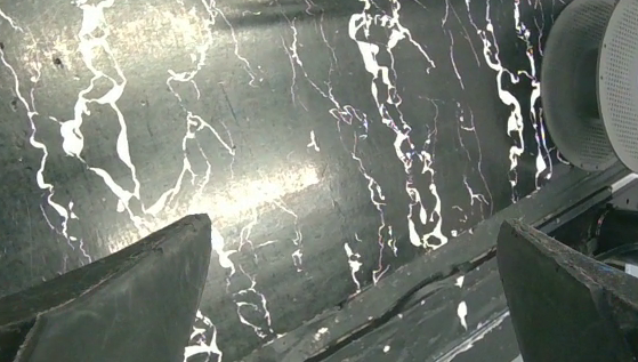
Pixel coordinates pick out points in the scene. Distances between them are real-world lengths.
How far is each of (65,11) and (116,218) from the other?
0.126m

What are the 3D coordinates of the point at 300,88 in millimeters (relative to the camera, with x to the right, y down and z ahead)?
(-13, -69, 368)

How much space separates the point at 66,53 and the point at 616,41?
0.456 meters

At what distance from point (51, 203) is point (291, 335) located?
0.191 m

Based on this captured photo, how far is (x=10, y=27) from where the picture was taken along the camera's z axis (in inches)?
11.18

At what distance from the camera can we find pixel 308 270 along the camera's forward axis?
0.386 meters

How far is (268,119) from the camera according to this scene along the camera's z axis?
1.178ft

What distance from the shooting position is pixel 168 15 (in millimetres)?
320

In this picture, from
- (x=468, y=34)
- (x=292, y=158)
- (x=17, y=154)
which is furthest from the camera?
(x=468, y=34)

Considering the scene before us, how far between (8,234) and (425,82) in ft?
1.045

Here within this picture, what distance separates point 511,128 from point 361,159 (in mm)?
180

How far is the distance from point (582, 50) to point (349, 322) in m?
0.381

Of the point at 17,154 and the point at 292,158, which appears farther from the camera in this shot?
the point at 292,158

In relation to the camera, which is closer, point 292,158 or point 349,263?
point 292,158

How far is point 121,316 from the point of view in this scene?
0.098 meters

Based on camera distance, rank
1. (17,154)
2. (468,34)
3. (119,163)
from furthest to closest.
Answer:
(468,34), (119,163), (17,154)

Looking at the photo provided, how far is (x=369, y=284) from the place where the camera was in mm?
415

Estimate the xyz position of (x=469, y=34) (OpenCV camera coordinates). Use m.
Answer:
(0.139, -0.134, 0.440)

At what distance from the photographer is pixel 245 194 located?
357 millimetres

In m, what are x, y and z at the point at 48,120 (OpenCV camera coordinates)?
(-0.156, -0.035, 0.297)

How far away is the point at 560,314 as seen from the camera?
0.328 feet

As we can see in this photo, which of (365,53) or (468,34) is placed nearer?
(365,53)

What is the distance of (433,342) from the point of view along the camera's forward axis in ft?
1.495
